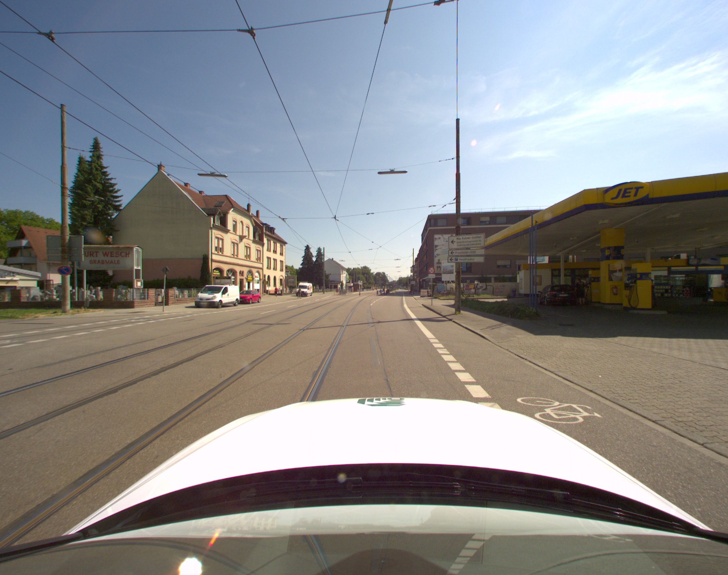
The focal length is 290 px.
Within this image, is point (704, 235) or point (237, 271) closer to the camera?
point (704, 235)

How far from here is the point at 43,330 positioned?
11227 mm

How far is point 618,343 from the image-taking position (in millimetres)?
7166

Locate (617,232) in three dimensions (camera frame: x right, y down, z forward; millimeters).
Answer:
(14650, -3145, 15988)

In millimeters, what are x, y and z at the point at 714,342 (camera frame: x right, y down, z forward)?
(8906, 1390, 6903)

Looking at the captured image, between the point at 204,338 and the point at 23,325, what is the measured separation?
9.44m

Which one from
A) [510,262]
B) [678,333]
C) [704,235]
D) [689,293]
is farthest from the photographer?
[510,262]

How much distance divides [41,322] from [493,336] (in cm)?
1921

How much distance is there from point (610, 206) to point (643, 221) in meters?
5.81

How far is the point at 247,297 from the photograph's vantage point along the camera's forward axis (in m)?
30.9

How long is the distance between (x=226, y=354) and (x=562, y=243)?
25.1m

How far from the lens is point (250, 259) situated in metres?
47.9

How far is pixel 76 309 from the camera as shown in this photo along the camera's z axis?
19299 millimetres

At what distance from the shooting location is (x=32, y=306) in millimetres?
21530

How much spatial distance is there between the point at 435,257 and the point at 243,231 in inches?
1508

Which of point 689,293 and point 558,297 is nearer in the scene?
point 558,297

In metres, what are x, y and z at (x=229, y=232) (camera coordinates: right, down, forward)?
(-18.89, -7.60, 41.59)

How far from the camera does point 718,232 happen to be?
18.2m

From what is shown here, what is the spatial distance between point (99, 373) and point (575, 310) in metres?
18.9

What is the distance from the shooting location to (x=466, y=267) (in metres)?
61.3

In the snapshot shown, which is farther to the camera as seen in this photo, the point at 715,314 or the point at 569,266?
the point at 569,266

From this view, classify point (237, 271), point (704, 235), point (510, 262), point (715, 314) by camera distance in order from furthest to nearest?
point (510, 262)
point (237, 271)
point (704, 235)
point (715, 314)

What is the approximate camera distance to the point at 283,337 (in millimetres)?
8921
